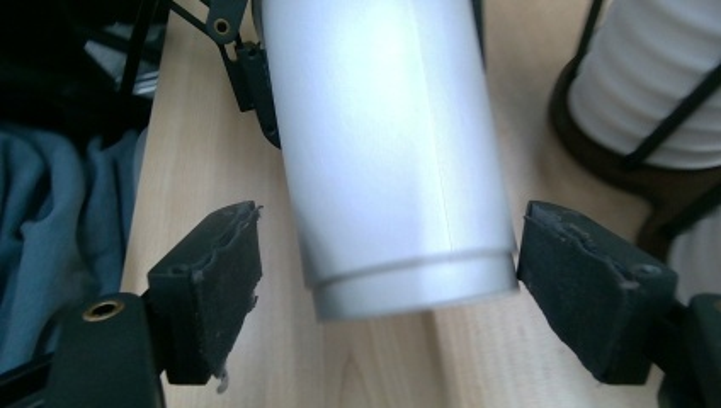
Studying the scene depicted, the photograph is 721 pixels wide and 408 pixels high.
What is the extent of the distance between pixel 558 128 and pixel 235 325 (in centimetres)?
19.9

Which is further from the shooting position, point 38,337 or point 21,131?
point 21,131

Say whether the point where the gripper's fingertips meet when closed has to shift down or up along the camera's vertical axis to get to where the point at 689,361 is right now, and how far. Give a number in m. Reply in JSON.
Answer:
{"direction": "down", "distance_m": 0.018}

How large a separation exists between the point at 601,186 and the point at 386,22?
0.16m

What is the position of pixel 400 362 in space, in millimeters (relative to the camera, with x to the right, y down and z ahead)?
(19, 73, 168)

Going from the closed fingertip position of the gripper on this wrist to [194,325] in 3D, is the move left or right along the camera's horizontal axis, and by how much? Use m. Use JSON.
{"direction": "left", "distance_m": 0.039}

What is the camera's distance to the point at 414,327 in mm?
175

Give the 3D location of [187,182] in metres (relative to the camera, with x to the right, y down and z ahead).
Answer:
(-0.108, -0.013, 0.232)

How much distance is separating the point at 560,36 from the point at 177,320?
10.97 inches

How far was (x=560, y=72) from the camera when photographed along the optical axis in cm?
23.2

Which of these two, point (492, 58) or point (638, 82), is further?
point (492, 58)

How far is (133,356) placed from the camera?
5.4 centimetres

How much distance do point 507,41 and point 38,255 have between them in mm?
307

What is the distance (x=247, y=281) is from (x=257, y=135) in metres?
0.17

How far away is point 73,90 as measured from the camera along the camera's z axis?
0.25 m

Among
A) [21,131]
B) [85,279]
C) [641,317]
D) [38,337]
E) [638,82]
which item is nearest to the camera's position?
[641,317]

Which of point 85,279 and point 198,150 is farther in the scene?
point 198,150

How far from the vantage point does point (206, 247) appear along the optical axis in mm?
73

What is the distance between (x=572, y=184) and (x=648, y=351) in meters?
0.15

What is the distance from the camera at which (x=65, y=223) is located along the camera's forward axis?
0.20 meters

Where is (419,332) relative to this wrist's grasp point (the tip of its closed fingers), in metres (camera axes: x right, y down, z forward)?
(0.019, 0.054, 0.061)

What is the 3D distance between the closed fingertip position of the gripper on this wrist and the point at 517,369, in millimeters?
101

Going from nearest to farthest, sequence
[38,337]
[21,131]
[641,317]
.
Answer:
[641,317], [38,337], [21,131]

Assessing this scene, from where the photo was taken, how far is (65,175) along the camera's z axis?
0.23m

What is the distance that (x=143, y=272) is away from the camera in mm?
206

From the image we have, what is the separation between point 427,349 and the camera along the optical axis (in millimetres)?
169

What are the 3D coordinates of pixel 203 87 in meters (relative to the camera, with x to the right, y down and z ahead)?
(-0.115, -0.085, 0.270)
